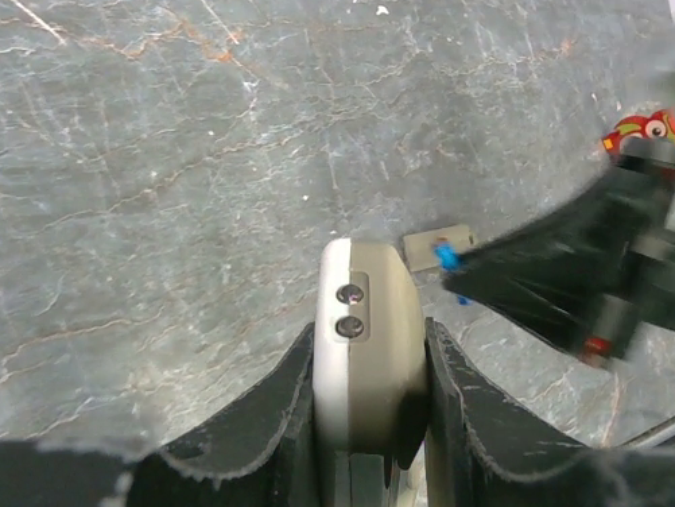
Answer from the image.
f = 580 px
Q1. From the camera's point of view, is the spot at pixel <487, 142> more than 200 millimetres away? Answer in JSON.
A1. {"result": true}

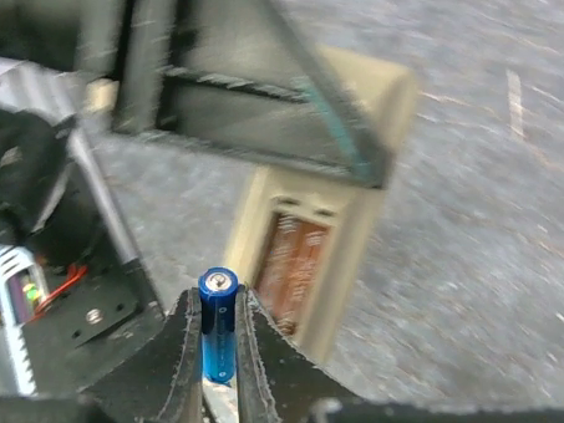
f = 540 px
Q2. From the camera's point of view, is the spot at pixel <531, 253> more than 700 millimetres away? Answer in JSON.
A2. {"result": false}

